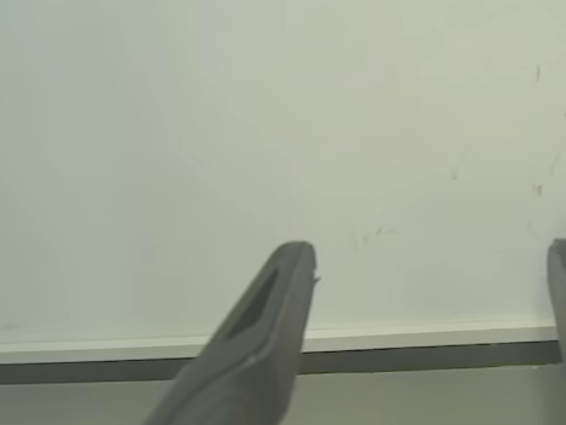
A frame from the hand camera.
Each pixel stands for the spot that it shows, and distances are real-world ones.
The point at x=390, y=192 lies at a distance from the point at x=514, y=342 of about 9.3 inches.
The distance between the lens and the point at x=514, y=342 is 25.6 inches.
Between the point at x=511, y=69 and the point at x=180, y=269, the one closer to the camera is the point at x=511, y=69.
The nearer to the camera, of the point at x=46, y=4 and the point at x=182, y=279, is the point at x=46, y=4.
Looking at the point at x=98, y=245 and the point at x=390, y=192, the camera sits closer to the point at x=390, y=192.
